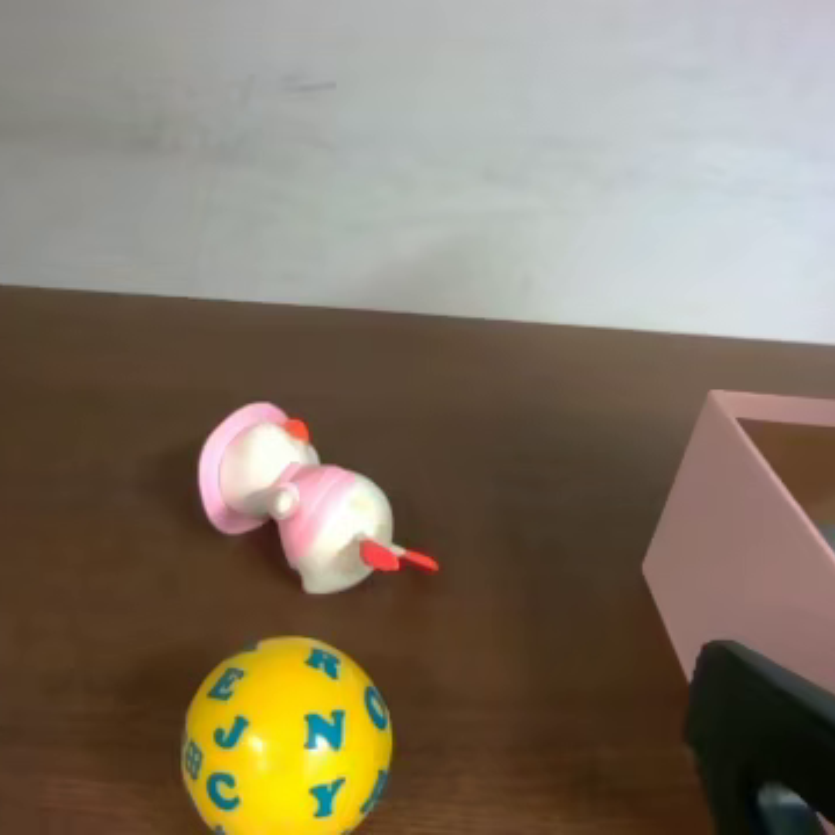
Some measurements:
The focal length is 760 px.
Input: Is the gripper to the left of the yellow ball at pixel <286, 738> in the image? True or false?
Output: False.
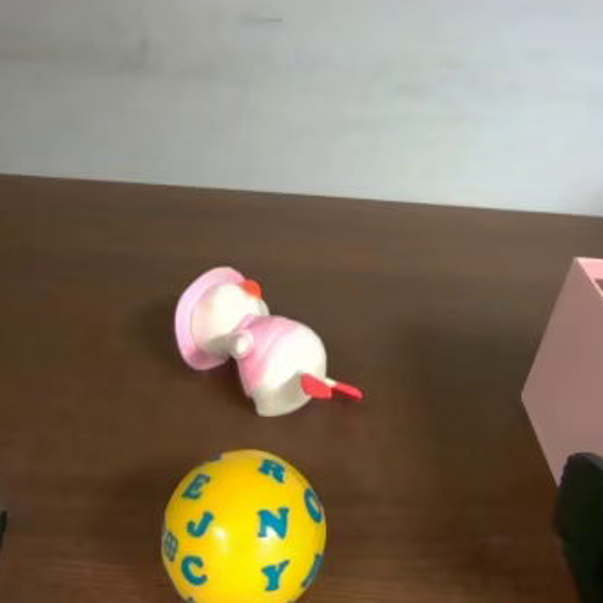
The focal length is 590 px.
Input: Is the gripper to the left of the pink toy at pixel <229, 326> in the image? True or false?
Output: False.
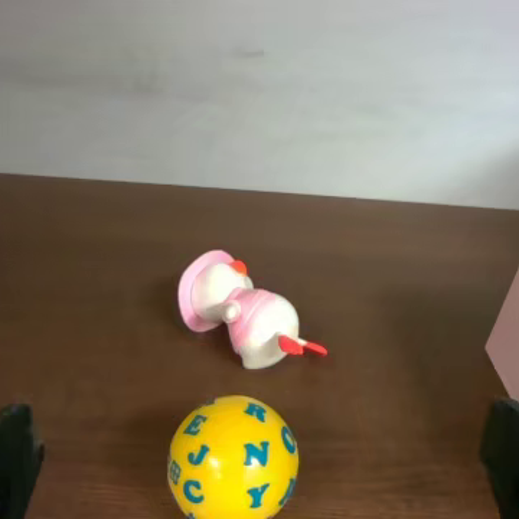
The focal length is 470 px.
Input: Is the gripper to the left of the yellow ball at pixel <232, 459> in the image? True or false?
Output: False.
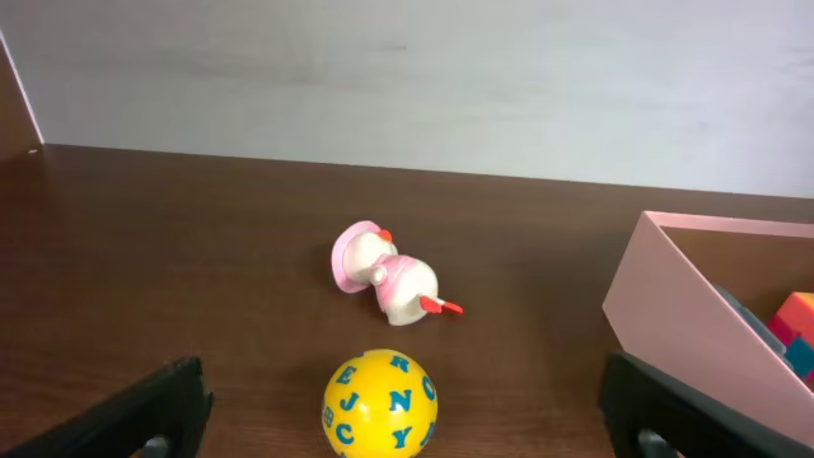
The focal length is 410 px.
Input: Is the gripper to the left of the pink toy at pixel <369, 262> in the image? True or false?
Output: False.
